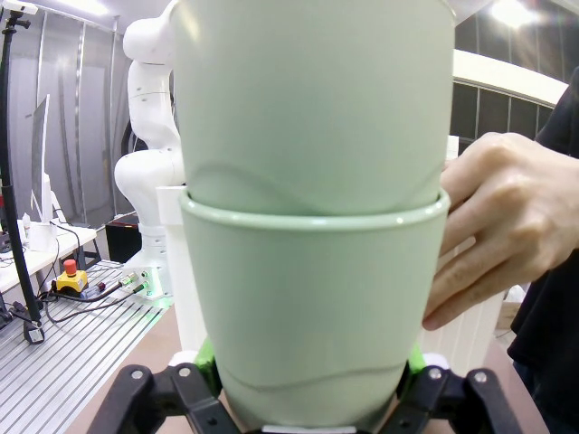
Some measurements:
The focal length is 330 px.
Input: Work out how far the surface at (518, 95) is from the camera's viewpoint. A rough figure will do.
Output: 186 in
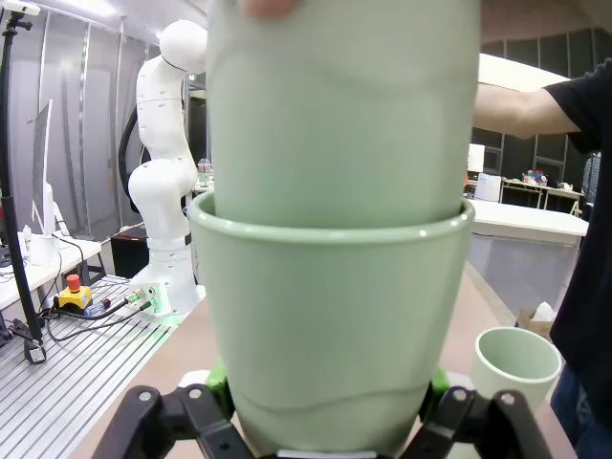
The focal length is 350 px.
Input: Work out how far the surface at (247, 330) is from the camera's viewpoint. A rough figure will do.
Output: 3 in
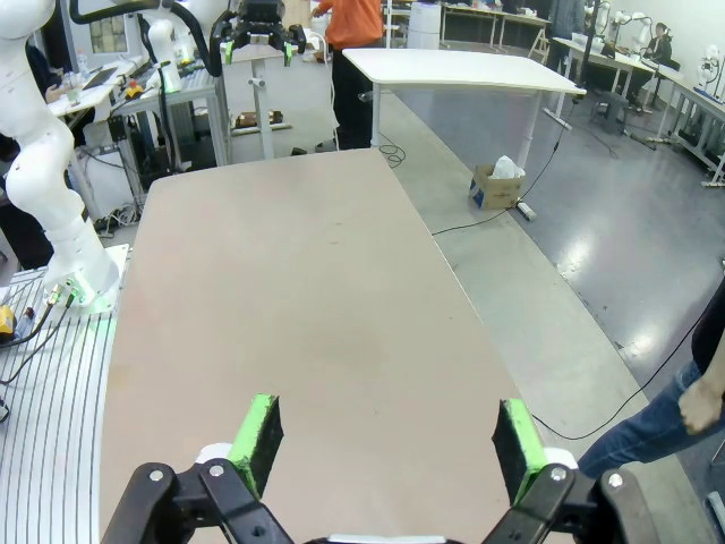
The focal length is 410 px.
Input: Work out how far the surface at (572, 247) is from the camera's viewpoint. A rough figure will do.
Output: 91 in
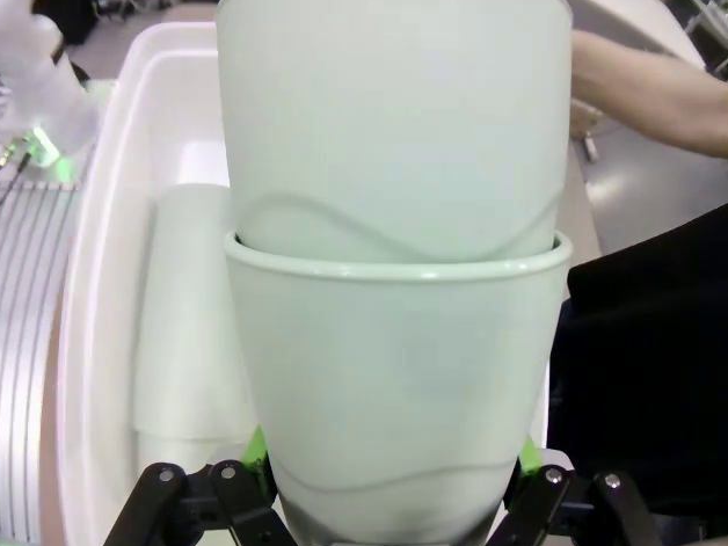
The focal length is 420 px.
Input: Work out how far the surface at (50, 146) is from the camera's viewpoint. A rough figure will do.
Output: 22 in
